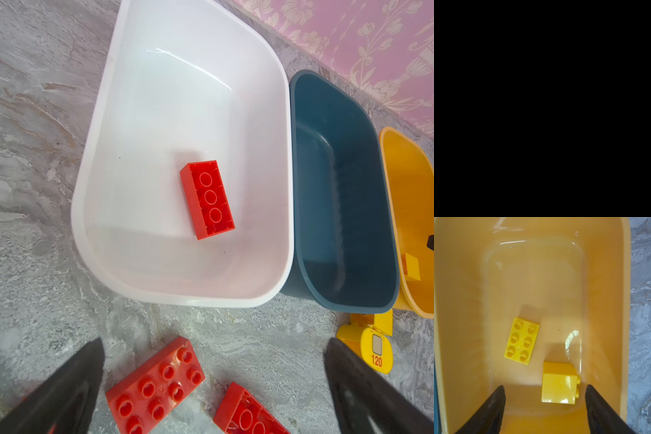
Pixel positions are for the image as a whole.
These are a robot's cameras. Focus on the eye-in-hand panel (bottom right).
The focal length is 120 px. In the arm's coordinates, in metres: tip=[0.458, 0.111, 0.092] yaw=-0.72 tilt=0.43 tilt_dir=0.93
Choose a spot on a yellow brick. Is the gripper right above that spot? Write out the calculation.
Yellow brick: at (559, 384)
Where the gripper would land: (544, 365)
Gap right in the picture ≈ 0.017 m
Gap up in the picture ≈ -0.016 m
Picture right, in the arm's axes = (cos(yaw), sin(yaw)) = (cos(-0.72), sin(-0.72)) = (0.752, -0.659)
Picture up, in the arm's axes = (-sin(yaw), cos(yaw)) = (0.659, 0.752)
Move = gap right * picture right + gap up * picture up = 0.017 * (0.752, -0.659) + (-0.016) * (0.659, 0.752) = (0.002, -0.023) m
Goal = tip + move = (0.458, 0.111) + (0.002, -0.023) = (0.460, 0.088) m
Distance to move = sqrt(0.002^2 + (-0.023)^2) = 0.023 m
Lined up (within 0.02 m)? 0.023 >= 0.02, so no
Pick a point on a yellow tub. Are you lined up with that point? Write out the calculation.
Yellow tub: at (454, 310)
Where the gripper would land: (544, 365)
Gap right in the picture ≈ -0.085 m
Gap up in the picture ≈ 0.061 m
Picture right, in the arm's axes = (cos(yaw), sin(yaw)) = (cos(-0.72), sin(-0.72)) = (0.752, -0.659)
Picture up, in the arm's axes = (-sin(yaw), cos(yaw)) = (0.659, 0.752)
Move = gap right * picture right + gap up * picture up = -0.085 * (0.752, -0.659) + 0.061 * (0.659, 0.752) = (-0.024, 0.102) m
Goal = tip + move = (0.458, 0.111) + (-0.024, 0.102) = (0.434, 0.213) m
Distance to move = sqrt((-0.024)^2 + 0.102^2) = 0.105 m
Lined up (within 0.02 m)? 0.105 >= 0.02, so no
